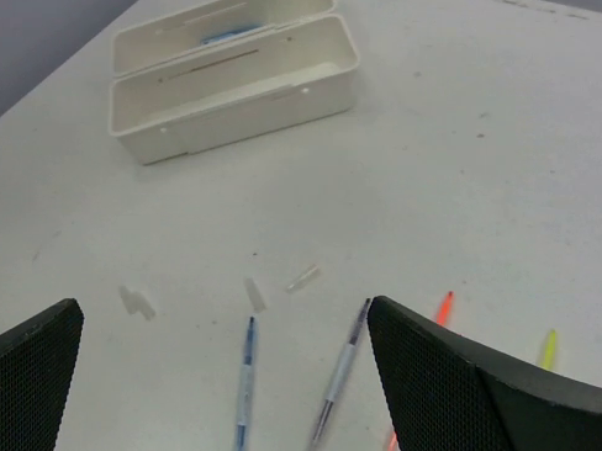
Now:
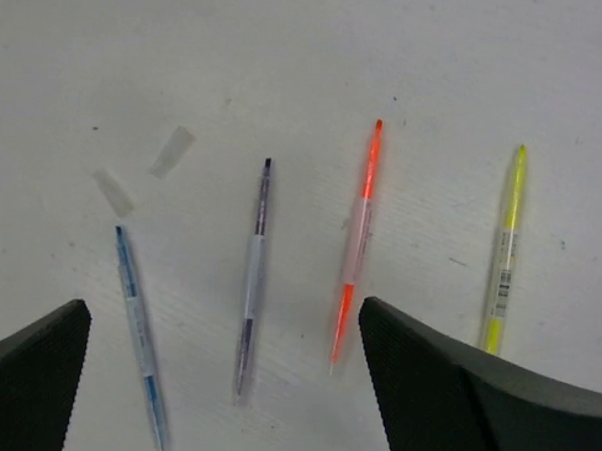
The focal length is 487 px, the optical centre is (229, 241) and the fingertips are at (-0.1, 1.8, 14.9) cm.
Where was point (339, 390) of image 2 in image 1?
out of view
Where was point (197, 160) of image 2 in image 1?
[319, 288]
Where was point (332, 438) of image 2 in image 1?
out of view
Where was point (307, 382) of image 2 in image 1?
out of view
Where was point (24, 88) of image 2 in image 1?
[216, 220]
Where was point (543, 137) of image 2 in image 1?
[570, 329]
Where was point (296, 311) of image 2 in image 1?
[366, 408]
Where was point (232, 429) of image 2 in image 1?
out of view
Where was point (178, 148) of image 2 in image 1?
[308, 278]
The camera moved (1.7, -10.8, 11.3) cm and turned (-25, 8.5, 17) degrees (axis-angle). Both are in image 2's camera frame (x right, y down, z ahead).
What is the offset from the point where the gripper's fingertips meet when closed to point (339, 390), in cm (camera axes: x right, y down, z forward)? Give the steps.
In image 1: out of view, so can't triangulate
Depth: about 27.2 cm
Right of the camera = (x - centre x) * depth / focal length = (339 - 229) * 27.2 / 487 = 6.1 cm
Down from the camera = (y - centre y) * depth / focal length = (390 - 241) * 27.2 / 487 = 8.3 cm
From the fingertips = (right, down, depth) - fingertips = (6.1, 8.3, 27.2) - (-0.1, 1.8, 14.9) = (6.2, 6.5, 12.3) cm
Is that point where the fingertips would close? no
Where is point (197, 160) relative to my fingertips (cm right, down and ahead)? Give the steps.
In image 1: (319, 288)
Lens distortion: small
Without the rotation = (319, 288) rotated by (25, -8.5, -17) degrees = (226, 53)
Shift in y = 53 - 160 = -107 px
Pixels from centre = 53 - 241 = -188 px
Depth = (focal length * move down - pixels from centre * move ahead) / shift = (487 * (-10.8) - (-188) * 11.3) / (-107) = (-5259.6 - (-2124.4)) / (-107) = -3135.2 / (-107) = 29.3 cm
Right of the camera = (x - centre x) * depth / focal length = (197 - 229) * 29.3 / 487 = -1.9 cm
Down from the camera = (y - centre y) * depth / focal length = (160 - 241) * 29.3 / 487 = -4.9 cm
From the fingertips = (right, down, depth) - fingertips = (-1.9, -4.9, 29.3) - (-0.1, 1.8, 14.9) = (-1.8, -6.7, 14.4) cm
Is that point where the fingertips would close? no
